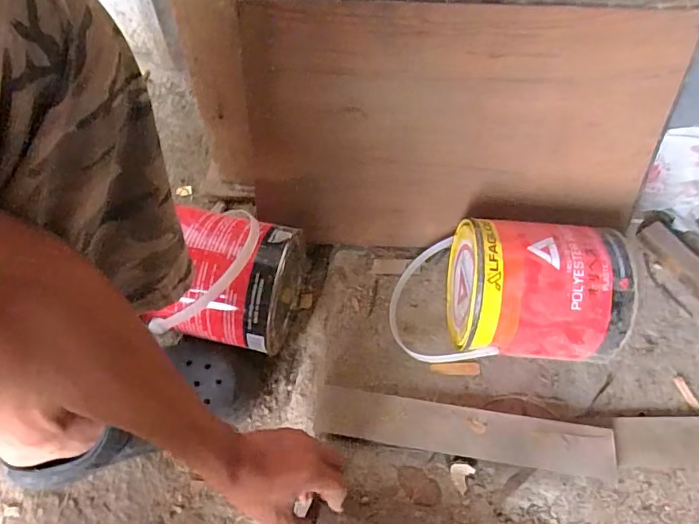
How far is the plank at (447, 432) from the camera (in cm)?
54.6
